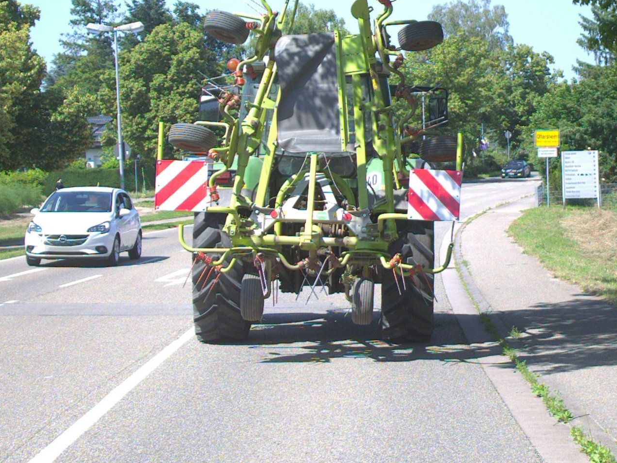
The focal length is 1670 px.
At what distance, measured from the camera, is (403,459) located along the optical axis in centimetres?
940

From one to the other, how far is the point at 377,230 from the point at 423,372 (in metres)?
1.23

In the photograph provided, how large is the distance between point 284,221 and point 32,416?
360 cm

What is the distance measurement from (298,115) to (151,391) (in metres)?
2.51

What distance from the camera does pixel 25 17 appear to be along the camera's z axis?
5097cm

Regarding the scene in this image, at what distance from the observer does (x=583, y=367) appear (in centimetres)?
1362

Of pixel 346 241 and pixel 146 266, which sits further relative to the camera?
pixel 146 266

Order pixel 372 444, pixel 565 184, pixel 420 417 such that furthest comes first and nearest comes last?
pixel 565 184, pixel 420 417, pixel 372 444

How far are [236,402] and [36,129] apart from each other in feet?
131

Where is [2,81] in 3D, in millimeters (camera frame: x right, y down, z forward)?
(-9089, -4444, 49848)

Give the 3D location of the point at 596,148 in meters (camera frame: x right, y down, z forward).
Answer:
(12.11, -3.47, 69.96)

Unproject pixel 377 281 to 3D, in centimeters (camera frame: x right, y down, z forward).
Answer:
(59, 42, 1418)

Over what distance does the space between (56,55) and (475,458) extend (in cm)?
4248

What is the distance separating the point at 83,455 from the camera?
9.56 meters

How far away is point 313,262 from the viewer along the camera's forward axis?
15798 mm

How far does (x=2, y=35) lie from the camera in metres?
42.0

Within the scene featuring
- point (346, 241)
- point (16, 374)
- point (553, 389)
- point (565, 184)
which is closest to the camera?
point (553, 389)

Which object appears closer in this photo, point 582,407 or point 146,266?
point 582,407

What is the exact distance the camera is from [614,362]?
45.5ft

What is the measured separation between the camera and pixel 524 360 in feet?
47.9

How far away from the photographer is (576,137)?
6457 cm

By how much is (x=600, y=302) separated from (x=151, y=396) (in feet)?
30.2

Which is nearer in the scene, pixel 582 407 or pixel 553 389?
pixel 582 407
